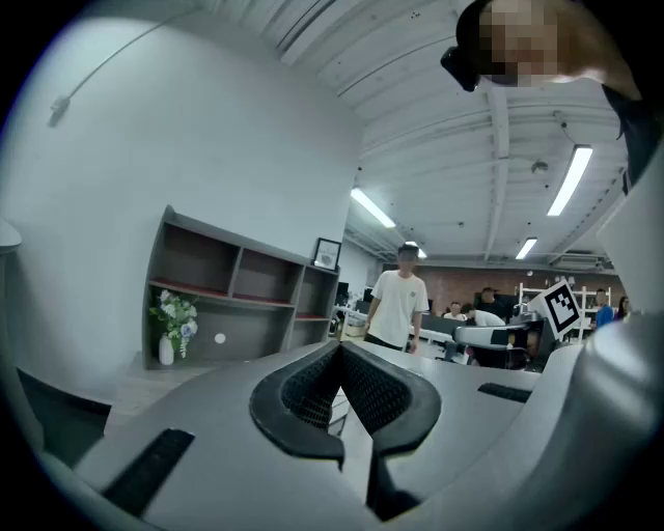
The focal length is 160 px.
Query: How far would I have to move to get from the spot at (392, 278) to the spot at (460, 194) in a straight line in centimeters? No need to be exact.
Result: Around 195 cm, point to point.
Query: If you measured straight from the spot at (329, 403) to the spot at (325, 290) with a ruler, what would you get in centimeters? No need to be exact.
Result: Estimated: 91 cm.
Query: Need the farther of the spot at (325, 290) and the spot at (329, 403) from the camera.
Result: The more distant is the spot at (325, 290).
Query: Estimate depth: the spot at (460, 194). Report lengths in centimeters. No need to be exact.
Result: Depth: 197 cm.
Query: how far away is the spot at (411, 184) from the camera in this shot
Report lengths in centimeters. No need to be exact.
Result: I'd say 213 cm.
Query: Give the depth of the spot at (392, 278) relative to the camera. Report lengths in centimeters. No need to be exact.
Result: Its depth is about 145 cm.
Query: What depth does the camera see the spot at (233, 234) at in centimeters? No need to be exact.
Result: It's 63 cm away.
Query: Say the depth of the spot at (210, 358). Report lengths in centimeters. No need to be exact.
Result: About 55 cm.
